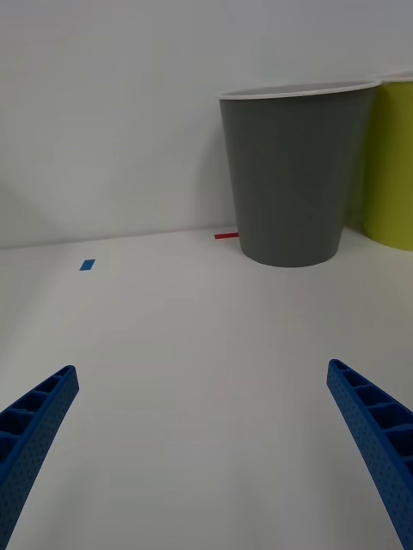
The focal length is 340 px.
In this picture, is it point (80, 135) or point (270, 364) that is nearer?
point (270, 364)

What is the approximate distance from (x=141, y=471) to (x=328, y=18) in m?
0.628

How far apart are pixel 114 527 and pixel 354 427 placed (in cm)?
19.2

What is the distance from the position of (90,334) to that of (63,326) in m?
0.046

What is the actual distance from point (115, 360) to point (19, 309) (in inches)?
7.67

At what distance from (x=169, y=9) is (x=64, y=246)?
1.397ft

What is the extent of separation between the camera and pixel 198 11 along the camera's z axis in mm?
482

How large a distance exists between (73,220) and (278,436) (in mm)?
534

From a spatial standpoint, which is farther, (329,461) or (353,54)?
(353,54)

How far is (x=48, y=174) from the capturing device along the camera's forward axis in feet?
1.944

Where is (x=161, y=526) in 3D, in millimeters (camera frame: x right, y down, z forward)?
(-30, 168, 226)

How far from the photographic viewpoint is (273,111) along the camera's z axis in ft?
1.241

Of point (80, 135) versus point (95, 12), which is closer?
point (95, 12)

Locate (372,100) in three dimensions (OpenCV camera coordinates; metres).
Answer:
(0.205, -0.216, 0.411)

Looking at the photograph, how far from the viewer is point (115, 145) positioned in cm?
56.9

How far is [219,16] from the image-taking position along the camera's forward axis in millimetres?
486

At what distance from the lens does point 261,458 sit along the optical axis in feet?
0.850

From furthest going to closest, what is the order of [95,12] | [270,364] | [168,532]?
[95,12] > [270,364] > [168,532]

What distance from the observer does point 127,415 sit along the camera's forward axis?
30.3cm

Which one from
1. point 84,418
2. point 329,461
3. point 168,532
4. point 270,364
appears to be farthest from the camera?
point 270,364

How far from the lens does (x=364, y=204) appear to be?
56.6cm

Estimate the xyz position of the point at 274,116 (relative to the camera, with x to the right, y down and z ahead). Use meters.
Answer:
(0.079, -0.182, 0.381)

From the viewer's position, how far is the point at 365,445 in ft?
0.387
